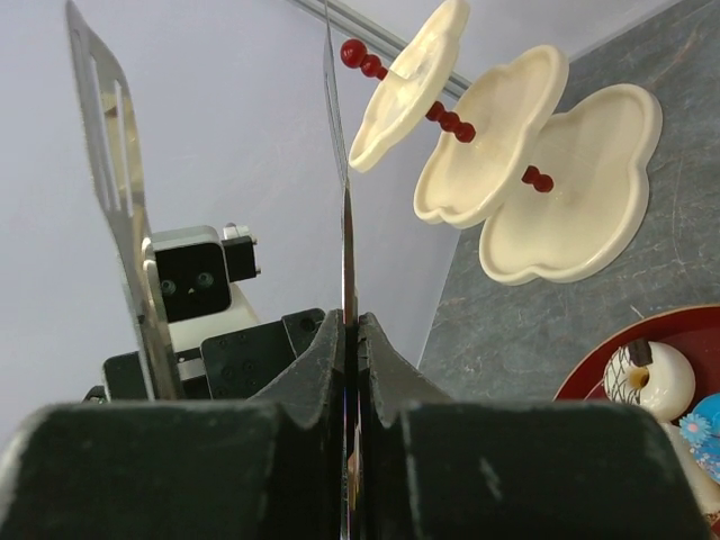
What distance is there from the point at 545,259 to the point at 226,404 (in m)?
0.563

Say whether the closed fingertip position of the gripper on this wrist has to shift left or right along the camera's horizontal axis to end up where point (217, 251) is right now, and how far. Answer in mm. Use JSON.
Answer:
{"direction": "left", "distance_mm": 68}

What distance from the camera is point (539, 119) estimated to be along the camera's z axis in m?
0.430

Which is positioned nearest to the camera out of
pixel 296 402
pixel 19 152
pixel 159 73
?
pixel 296 402

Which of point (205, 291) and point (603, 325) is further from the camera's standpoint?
point (603, 325)

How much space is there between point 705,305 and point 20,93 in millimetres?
820

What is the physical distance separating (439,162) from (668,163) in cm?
26.8

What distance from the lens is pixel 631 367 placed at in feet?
1.218

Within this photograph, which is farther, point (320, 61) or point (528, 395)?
point (320, 61)

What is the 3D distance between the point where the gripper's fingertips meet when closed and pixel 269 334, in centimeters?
8.1

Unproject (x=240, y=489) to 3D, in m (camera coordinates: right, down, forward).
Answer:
(-0.008, 0.015, 0.030)

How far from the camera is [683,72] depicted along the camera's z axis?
0.465 m

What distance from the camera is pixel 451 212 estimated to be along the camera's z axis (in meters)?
0.506

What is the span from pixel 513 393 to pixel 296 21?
2.186 feet

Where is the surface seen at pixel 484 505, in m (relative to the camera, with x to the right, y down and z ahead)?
(0.009, 0.016, 0.030)

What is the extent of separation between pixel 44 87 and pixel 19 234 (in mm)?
208

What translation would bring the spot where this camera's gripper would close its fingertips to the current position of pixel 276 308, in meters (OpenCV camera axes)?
(-0.130, 0.043, 0.565)

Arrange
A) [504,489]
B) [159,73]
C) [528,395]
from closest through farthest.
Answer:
[504,489], [528,395], [159,73]

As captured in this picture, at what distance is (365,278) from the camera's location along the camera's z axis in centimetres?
76.7

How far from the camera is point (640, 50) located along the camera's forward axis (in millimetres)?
532

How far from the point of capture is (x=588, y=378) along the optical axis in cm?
41.9

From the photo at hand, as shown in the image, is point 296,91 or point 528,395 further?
point 296,91

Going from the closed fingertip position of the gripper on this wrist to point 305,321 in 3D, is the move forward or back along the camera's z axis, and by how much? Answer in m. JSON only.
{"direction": "forward", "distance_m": 0.069}

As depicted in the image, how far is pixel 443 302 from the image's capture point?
2.409 feet

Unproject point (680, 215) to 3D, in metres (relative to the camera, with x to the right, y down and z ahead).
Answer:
(0.304, -0.053, 0.412)

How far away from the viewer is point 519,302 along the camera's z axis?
56.9cm

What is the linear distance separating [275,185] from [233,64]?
20.0cm
